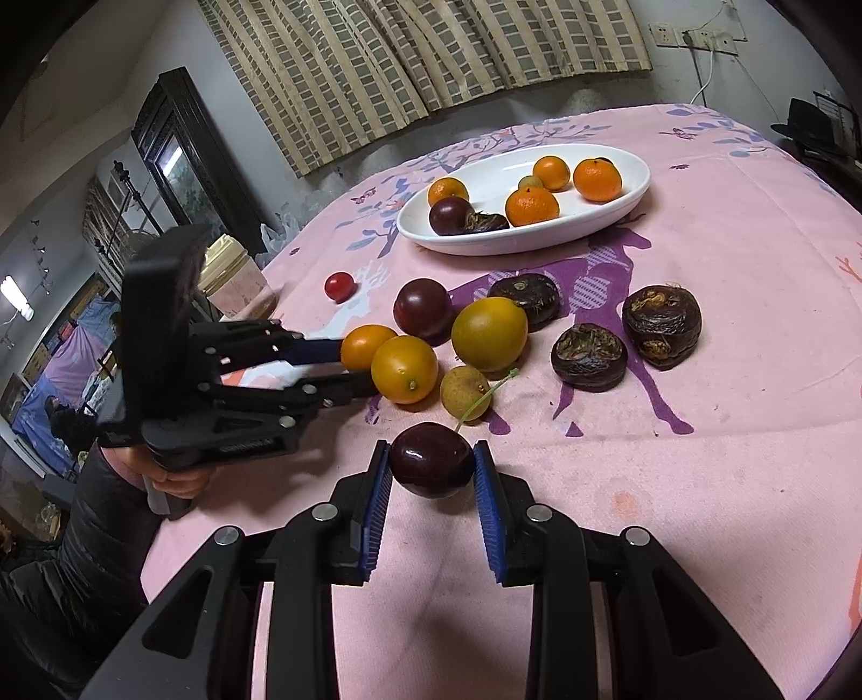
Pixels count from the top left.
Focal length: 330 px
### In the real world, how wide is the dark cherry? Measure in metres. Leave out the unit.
0.030

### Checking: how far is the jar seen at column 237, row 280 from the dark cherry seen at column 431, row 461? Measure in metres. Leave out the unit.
0.373

